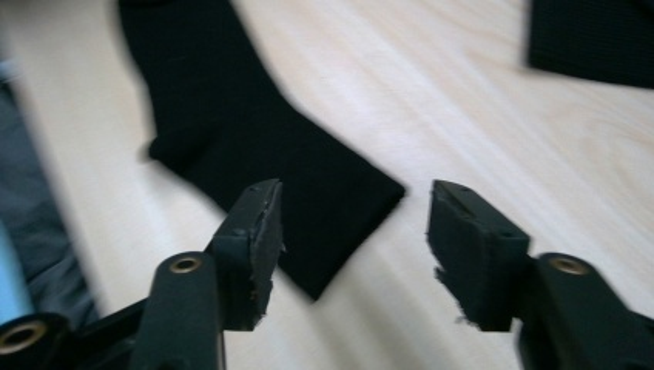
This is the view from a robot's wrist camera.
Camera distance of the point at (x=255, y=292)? approx. 71 mm
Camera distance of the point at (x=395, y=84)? approx. 197 mm
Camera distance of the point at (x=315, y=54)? approx. 210 mm
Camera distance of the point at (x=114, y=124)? approx. 201 mm
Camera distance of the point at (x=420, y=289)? approx. 154 mm
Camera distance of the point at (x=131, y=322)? approx. 62 mm
